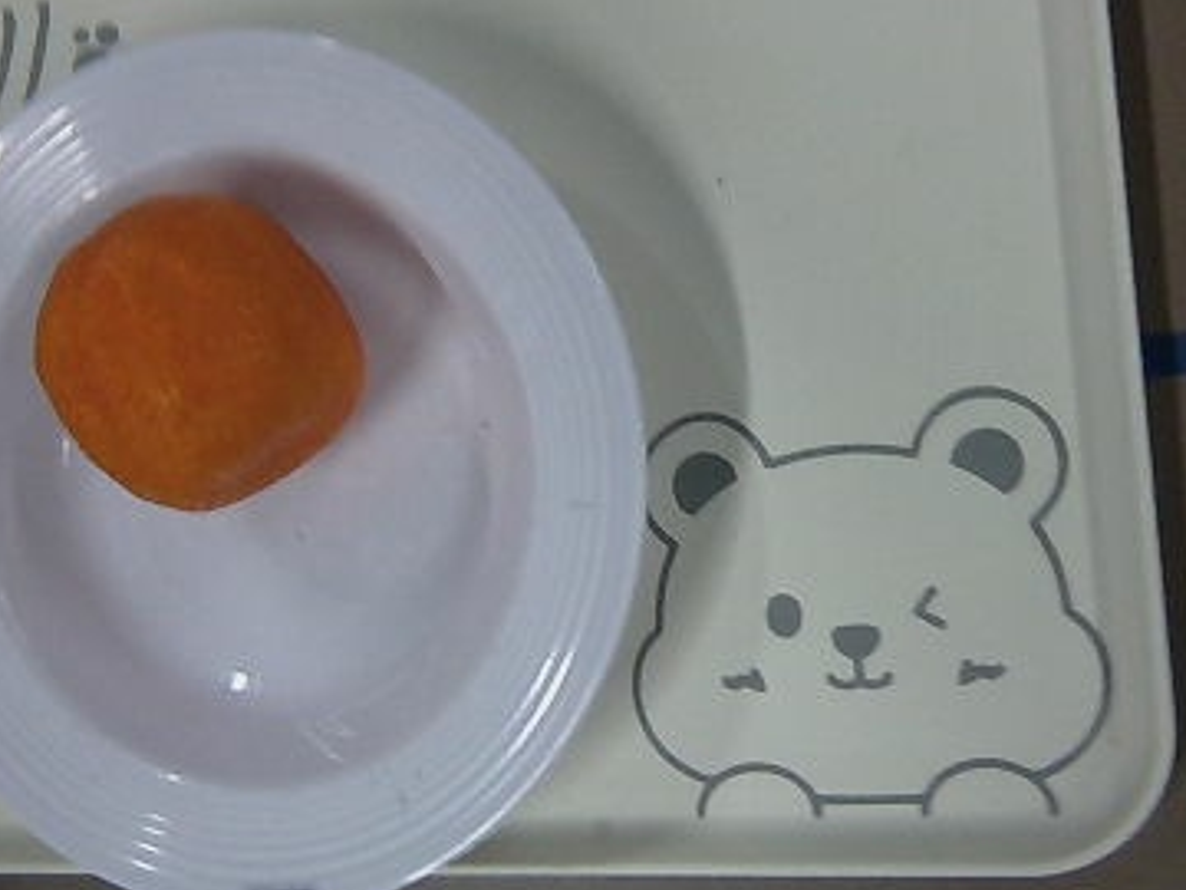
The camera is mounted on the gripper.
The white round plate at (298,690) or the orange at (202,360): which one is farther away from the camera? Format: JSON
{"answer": "white round plate"}

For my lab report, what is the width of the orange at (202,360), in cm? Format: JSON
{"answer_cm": 6.9}

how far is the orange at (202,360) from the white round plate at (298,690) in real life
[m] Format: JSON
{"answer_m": 0.106}

